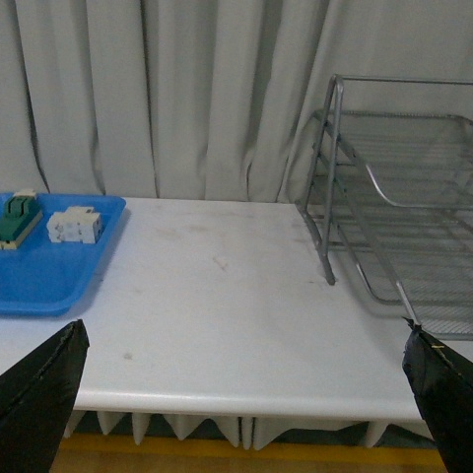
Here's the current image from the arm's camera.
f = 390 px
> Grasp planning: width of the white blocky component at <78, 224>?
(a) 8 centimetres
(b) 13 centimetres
(a) 8 centimetres
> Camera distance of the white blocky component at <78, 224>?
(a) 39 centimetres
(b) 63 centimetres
(b) 63 centimetres
